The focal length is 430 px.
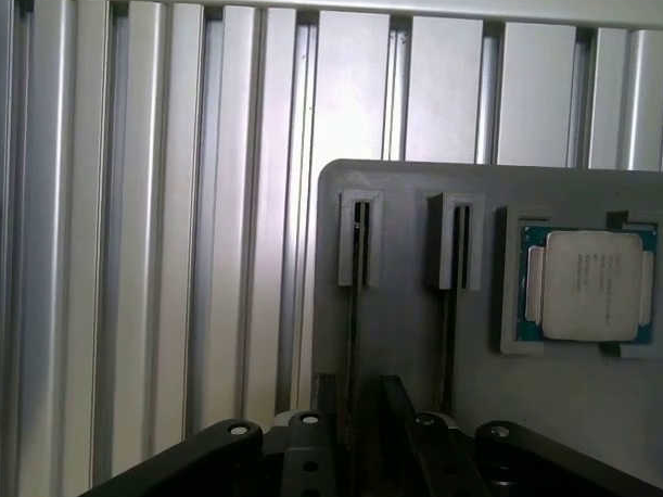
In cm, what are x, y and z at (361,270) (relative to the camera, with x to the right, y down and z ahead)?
(1.1, 0.8, 15.4)

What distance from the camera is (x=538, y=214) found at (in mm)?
166

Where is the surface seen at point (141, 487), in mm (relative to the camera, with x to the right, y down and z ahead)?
(-34, 43, 75)

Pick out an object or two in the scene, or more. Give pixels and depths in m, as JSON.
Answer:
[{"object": "processor", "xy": [588, 285], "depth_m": 0.163}, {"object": "grey holder", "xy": [403, 317], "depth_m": 0.176}]

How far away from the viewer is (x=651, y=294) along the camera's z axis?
16.6 centimetres

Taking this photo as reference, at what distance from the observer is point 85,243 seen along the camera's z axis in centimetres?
18.4

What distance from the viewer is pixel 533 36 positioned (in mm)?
185

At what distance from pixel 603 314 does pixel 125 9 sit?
0.771 ft

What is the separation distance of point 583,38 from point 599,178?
65mm

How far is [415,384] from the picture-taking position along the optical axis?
0.576 ft

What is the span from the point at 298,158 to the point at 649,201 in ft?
0.483

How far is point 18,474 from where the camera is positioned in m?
0.182

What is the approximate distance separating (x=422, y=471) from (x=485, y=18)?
182 millimetres

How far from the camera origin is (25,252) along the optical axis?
0.183m

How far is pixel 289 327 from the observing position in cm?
18.7
